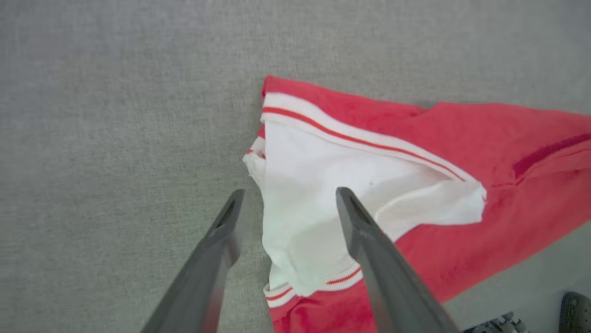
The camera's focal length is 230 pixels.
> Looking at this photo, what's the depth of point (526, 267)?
About 19.6 centimeters from the camera.
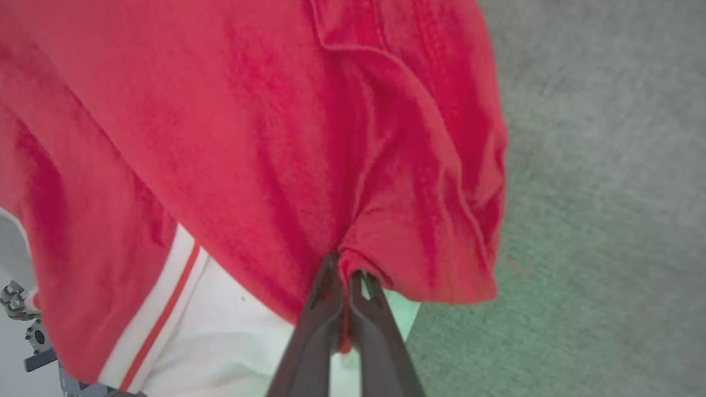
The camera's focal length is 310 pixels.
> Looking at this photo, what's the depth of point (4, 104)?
About 12.2 centimeters from the camera.
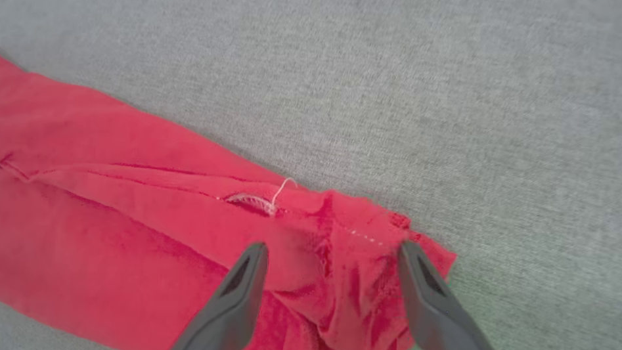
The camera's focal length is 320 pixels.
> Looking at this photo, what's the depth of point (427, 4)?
About 19.0 centimeters from the camera.
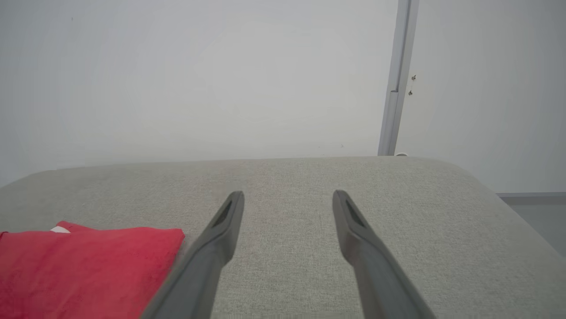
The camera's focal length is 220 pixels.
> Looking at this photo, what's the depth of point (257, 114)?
About 60.3 centimeters from the camera.
